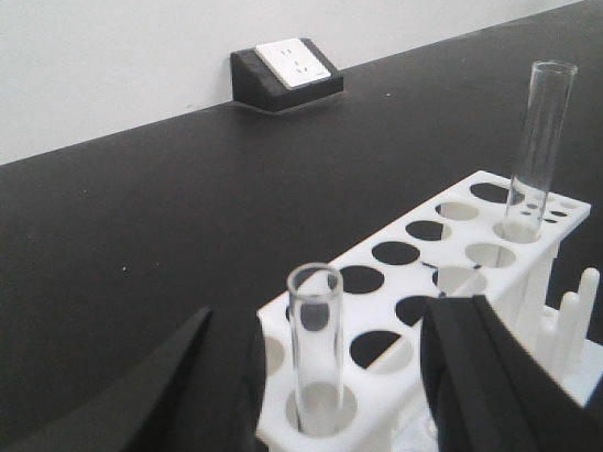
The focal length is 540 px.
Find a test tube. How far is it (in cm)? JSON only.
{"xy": [551, 76], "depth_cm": 22.9}
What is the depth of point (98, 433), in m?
0.070
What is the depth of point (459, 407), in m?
0.082
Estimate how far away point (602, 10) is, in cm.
149.0
